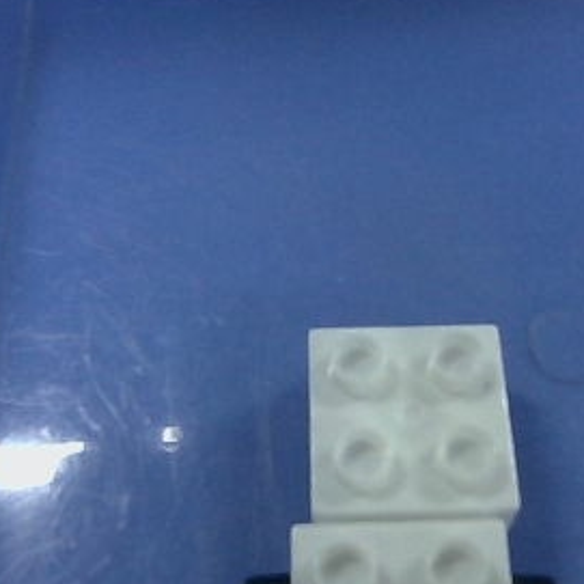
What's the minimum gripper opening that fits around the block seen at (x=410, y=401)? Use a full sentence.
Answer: The width of the block seen at (x=410, y=401) is 0.031 metres.
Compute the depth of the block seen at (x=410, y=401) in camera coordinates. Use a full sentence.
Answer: The distance from the camera to the block seen at (x=410, y=401) comes out to 0.161 metres.
